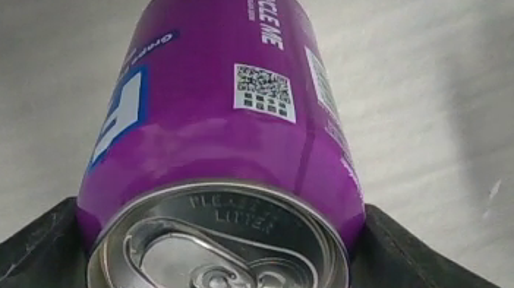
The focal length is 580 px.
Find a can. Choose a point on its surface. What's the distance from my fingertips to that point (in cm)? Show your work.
Where the fingertips would meet: pixel (215, 210), depth ~ 14.9 cm
Can: pixel (221, 202), depth ~ 10.7 cm
Forward = object depth - fingertip depth = 10.7 - 14.9 = -4.2 cm
Right of the fingertips ~ 0.2 cm
Down from the fingertips ~ -0.6 cm
Distance = sqrt(forward**2 + right**2 + down**2) = sqrt((-4.2)**2 + 0.2**2 + (-0.6)**2) = 4.2 cm
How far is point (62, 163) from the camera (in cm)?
36.6
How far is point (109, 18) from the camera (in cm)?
33.5
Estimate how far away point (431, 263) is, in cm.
10.0
